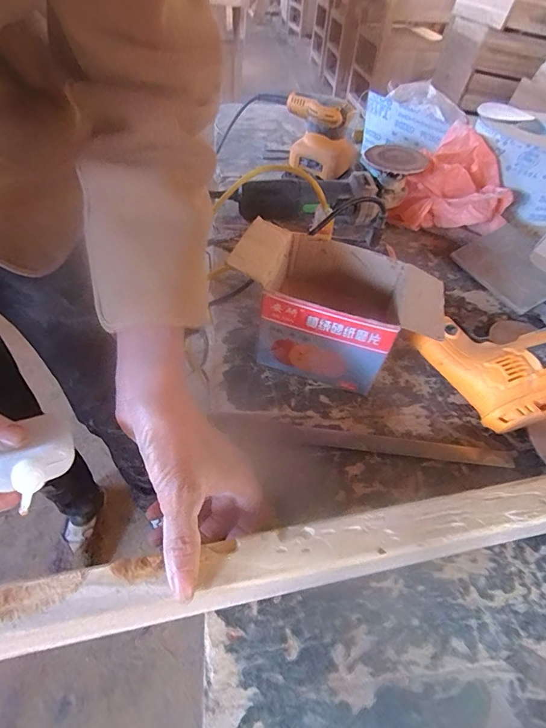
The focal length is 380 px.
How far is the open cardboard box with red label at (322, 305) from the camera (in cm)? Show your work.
Opposite edges: (226, 263), (445, 326)
True size ≈ 24.3 cm
Size in the image = √((445 − 226)² + (326 − 263)²) = 228 px
Depth = focal length × true size / size in the image = 380 × 24.3 / 228 = 40.5 cm
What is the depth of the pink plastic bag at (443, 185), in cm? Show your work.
Opposite edges: (389, 208), (507, 208)
True size ≈ 19.2 cm
Size in the image = 507 − 389 = 118 px
Depth = focal length × true size / size in the image = 380 × 19.2 / 118 = 61.8 cm
